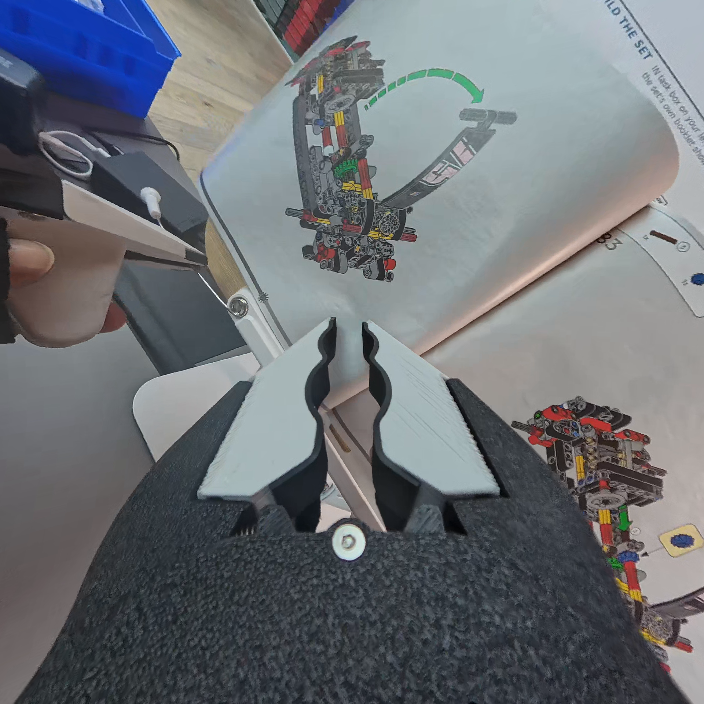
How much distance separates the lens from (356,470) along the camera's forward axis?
164 mm

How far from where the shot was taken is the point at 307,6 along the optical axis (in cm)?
345.7

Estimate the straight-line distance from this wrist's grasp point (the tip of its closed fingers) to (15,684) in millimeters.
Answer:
260

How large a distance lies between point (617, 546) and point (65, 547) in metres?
0.326

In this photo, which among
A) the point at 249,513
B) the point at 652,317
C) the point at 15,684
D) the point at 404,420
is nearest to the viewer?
the point at 249,513

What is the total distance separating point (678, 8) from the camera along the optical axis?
13.6cm

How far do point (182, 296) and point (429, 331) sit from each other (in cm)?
29.7

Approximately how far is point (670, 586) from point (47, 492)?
370mm

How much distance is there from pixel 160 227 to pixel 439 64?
0.157 metres

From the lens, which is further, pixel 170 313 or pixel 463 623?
pixel 170 313

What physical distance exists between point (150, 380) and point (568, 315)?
31.5 cm

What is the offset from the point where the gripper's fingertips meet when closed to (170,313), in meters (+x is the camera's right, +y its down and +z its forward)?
(-0.191, -0.026, 0.158)

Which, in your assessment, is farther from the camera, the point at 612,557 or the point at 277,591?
the point at 612,557

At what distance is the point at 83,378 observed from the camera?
0.236 metres

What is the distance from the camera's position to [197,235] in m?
0.370

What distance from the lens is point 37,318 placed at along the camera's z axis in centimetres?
10.8

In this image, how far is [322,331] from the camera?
12.3 cm

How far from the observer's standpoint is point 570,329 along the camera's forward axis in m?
0.141

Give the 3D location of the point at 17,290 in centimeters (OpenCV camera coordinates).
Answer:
(-11.9, -2.2, 10.5)

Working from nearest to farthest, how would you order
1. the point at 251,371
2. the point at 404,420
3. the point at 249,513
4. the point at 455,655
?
the point at 455,655
the point at 249,513
the point at 404,420
the point at 251,371

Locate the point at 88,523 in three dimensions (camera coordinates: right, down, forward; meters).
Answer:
(-0.179, 0.116, 0.201)

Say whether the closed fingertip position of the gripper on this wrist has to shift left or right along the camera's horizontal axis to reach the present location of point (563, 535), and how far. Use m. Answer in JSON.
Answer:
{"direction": "right", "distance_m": 0.041}

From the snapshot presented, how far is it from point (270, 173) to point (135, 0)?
448mm

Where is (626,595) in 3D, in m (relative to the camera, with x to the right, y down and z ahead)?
(0.147, 0.130, 0.158)

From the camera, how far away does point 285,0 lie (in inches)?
138.26

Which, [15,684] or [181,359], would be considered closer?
[15,684]

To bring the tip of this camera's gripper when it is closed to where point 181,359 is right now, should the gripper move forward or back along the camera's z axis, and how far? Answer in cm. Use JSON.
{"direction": "forward", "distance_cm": 14.4}
